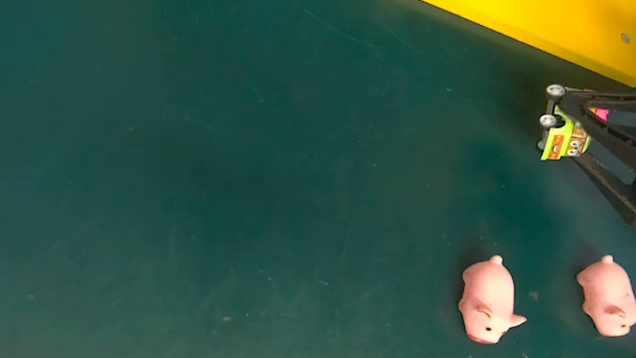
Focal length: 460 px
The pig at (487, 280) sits 0.283 meters from the camera.
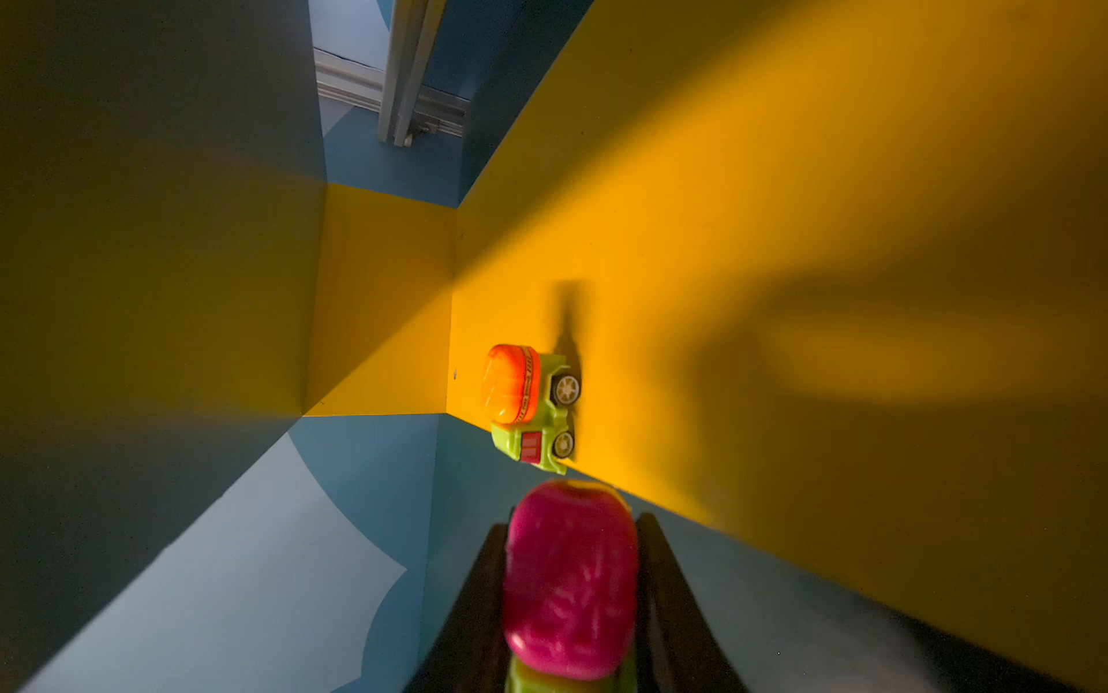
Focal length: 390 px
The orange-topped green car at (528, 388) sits 0.154 meters from the camera.
